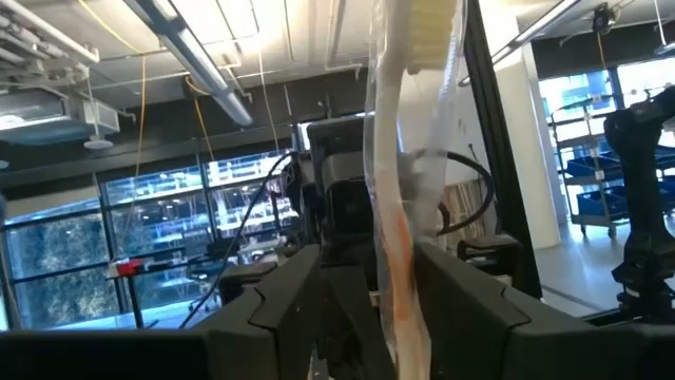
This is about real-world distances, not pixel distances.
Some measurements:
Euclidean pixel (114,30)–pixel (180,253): 2.5 meters
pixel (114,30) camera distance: 3.0 meters
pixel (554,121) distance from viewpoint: 4.3 meters
